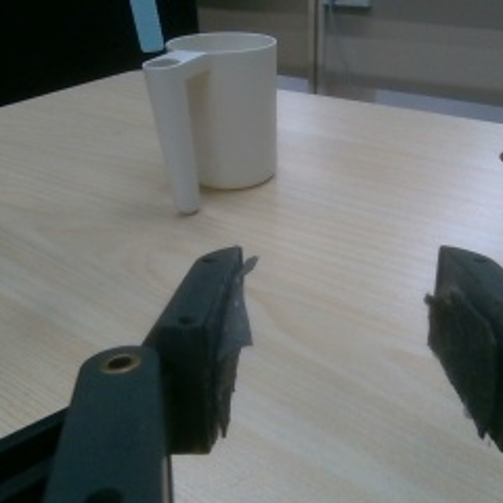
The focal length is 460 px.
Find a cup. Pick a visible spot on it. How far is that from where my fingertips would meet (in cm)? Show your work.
Where the fingertips would meet: pixel (335, 278), depth: about 11.2 cm
Cup: pixel (212, 76), depth: about 28.3 cm
Forward = object depth - fingertip depth = 28.3 - 11.2 = 17.1 cm
Right of the fingertips: about -6.3 cm
Down from the fingertips: about -11.5 cm
Distance = sqrt(forward^2 + right^2 + down^2) = sqrt(17.1^2 + (-6.3)^2 + (-11.5)^2) = 21.5 cm
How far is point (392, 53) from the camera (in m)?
1.418
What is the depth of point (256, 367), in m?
0.199
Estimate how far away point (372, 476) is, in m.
0.158
